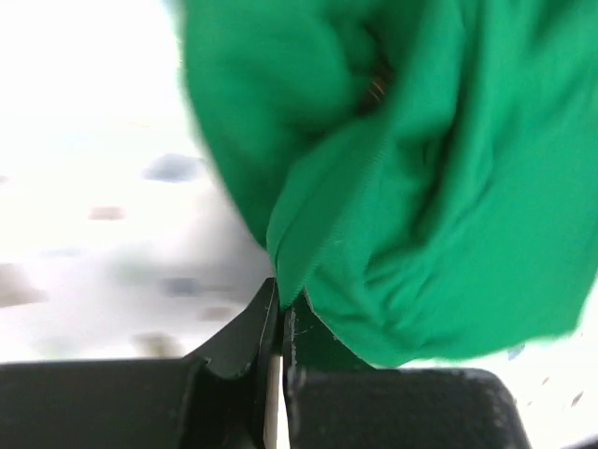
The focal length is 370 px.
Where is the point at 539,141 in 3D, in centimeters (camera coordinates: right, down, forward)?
(13.3, -4.8, 20.4)

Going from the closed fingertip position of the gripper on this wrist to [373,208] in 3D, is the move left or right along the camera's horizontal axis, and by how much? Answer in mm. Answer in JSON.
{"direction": "right", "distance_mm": 39}

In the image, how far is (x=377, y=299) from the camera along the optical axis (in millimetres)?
185

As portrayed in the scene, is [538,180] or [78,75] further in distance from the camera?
[538,180]

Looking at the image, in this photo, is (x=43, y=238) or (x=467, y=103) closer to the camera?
(x=43, y=238)

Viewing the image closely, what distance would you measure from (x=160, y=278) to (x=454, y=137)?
0.479ft

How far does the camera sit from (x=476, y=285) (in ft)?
0.735

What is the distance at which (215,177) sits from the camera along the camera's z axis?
0.472 ft

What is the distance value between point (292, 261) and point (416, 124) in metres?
0.081

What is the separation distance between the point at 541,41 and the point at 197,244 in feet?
0.626

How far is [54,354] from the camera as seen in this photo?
140mm

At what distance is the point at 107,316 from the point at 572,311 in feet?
1.032

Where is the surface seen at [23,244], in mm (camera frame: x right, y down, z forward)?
(-98, 6, 125)

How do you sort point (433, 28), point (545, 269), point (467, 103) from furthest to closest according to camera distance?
point (545, 269), point (467, 103), point (433, 28)

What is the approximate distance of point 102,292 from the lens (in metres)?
0.140

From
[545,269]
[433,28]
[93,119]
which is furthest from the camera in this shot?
[545,269]

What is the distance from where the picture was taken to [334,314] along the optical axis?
178 mm

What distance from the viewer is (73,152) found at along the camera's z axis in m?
0.123

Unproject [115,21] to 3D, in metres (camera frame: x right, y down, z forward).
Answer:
(-0.061, -0.067, 0.116)

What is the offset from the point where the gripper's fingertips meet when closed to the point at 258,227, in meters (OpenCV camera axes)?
(-0.011, -0.024, 0.005)

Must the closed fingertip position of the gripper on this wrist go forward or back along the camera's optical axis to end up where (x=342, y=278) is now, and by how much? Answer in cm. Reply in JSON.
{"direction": "forward", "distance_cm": 2.0}

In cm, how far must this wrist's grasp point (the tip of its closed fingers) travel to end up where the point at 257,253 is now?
2.2

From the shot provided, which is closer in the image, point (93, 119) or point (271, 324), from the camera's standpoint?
point (271, 324)

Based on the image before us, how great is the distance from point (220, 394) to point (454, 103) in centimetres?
16.4

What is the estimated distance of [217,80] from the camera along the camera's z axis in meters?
0.130

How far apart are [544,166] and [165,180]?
21.0 cm

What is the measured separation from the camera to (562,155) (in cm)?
21.6
